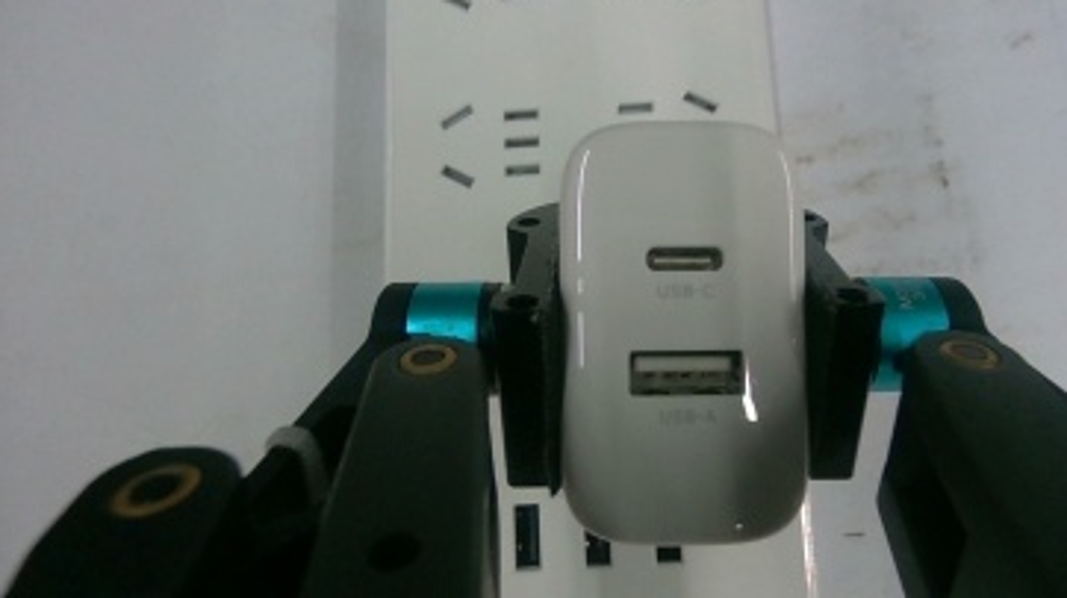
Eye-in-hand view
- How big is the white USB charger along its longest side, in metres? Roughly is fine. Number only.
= 0.06
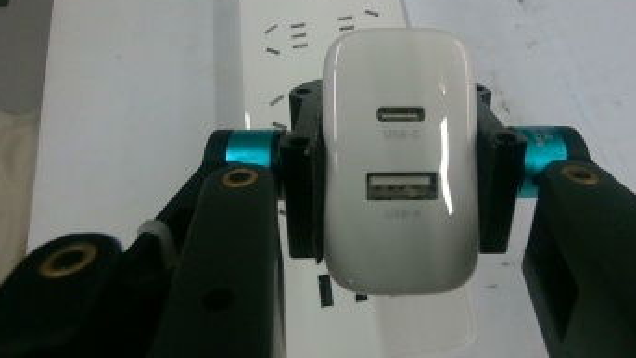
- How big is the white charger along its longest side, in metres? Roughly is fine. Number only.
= 0.06
